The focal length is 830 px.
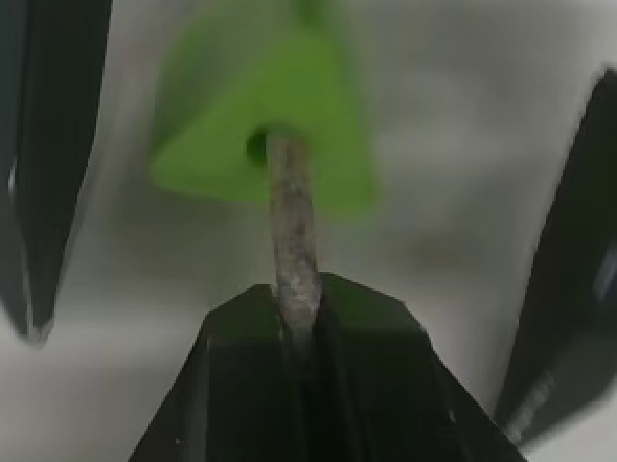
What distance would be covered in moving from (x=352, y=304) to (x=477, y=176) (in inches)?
2.08

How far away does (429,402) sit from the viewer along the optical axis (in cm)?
7.0

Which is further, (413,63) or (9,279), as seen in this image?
(413,63)

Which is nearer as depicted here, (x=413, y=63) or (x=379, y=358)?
(x=379, y=358)

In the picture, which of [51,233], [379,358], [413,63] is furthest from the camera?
[413,63]

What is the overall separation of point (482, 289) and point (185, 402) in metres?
0.062

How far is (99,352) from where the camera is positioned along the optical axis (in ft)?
0.376

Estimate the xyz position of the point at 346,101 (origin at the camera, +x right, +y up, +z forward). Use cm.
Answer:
(0.4, 1.5, 9.7)

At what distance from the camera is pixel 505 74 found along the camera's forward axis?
0.137 metres

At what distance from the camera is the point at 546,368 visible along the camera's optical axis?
4.06 inches

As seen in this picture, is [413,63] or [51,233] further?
[413,63]

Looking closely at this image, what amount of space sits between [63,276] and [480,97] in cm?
7.1

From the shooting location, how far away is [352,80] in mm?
99

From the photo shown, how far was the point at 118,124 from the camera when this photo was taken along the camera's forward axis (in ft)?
0.407

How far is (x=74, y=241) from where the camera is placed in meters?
0.119

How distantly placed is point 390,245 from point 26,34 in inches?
2.43

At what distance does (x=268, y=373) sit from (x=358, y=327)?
0.036ft

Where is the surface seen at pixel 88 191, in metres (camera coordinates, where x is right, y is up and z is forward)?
(-0.033, 0.006, 0.121)

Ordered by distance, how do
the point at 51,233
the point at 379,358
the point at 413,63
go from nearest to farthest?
the point at 379,358 < the point at 51,233 < the point at 413,63

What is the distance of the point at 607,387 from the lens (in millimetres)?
104

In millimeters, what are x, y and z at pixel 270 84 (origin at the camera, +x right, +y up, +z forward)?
(-4, 17, 96)

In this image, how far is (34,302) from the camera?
0.107 metres
